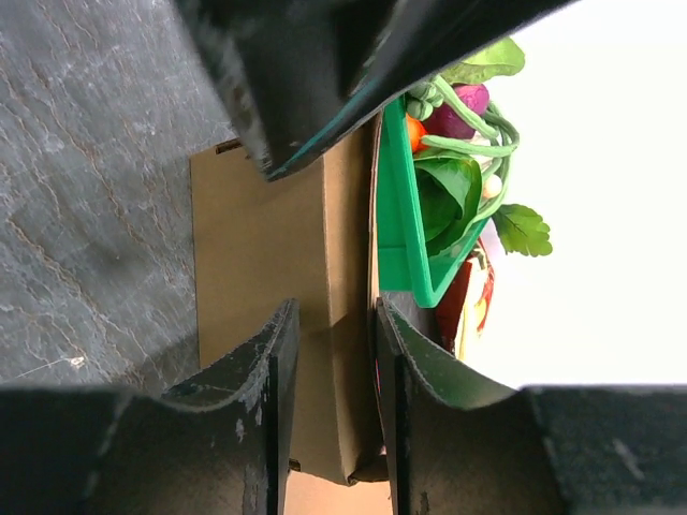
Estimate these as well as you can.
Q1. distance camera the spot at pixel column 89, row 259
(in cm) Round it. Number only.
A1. 15

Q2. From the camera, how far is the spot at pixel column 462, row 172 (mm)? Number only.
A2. 376

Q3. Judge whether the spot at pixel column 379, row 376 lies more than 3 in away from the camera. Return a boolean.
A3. true

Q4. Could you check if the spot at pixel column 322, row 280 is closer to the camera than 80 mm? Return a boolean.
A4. false

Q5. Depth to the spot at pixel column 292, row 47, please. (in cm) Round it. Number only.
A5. 7

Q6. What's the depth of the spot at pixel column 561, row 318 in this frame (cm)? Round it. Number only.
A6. 64

